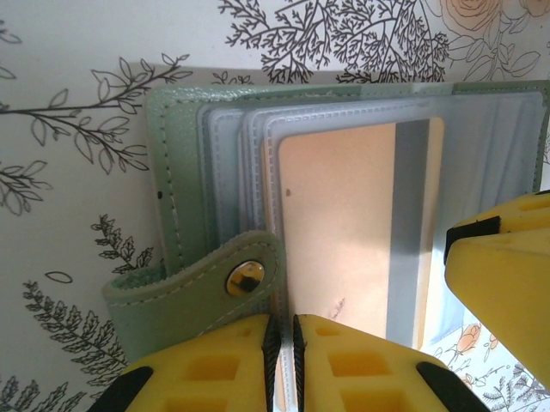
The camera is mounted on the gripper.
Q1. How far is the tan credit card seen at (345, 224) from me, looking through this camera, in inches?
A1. approximately 3.9 in

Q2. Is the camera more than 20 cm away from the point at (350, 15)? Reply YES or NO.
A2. NO

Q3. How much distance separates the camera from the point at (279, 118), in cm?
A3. approximately 8.0 cm

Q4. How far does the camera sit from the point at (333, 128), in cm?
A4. approximately 8.8 cm

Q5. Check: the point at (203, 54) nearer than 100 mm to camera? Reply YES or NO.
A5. YES

